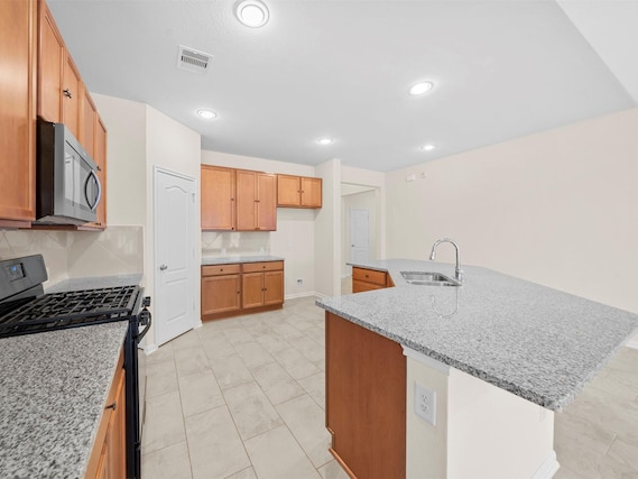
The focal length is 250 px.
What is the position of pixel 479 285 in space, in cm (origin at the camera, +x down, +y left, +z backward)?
(33, -114, -187)

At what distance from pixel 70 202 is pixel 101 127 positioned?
4.99 feet

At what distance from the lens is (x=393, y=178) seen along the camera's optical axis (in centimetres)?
541

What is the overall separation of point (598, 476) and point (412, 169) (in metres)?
4.48

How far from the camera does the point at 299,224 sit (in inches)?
194

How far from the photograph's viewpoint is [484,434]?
101cm

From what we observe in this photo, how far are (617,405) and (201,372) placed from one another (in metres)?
3.28

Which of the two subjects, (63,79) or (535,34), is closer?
(63,79)

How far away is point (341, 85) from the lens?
2.28 metres

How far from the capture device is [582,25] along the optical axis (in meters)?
1.65

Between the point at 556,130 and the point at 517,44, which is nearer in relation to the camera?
the point at 517,44

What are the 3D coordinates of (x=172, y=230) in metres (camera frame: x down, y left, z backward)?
(-0.11, 1.75, -2.87)

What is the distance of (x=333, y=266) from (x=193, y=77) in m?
3.34

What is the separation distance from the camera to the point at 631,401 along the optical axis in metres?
2.02

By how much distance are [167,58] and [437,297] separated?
2556 millimetres

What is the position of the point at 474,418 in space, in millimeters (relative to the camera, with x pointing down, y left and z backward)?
(667, -574, -967)

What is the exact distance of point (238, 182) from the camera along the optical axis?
3895mm

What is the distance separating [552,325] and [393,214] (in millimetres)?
4505

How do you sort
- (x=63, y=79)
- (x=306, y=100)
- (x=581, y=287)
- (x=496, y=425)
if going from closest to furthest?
(x=496, y=425), (x=63, y=79), (x=306, y=100), (x=581, y=287)

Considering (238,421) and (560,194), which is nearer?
(238,421)

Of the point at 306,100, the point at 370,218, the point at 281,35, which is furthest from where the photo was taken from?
the point at 370,218

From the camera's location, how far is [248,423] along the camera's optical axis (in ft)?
5.48

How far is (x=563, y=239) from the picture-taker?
327 cm
